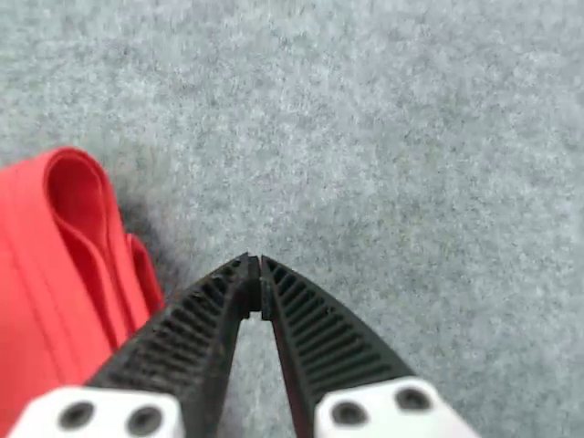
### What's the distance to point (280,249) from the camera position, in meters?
about 0.176 m

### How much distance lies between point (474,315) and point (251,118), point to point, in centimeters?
about 13.1 cm

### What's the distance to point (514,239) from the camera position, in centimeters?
about 19.4 cm

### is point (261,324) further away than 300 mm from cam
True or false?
false

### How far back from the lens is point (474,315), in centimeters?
about 18.1 cm

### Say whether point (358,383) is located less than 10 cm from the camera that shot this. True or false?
true

